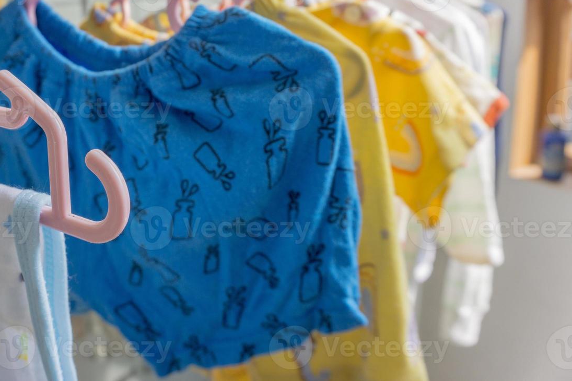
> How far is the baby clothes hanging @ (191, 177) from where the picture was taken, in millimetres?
544 mm.
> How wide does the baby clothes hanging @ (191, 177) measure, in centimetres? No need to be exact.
23 cm.
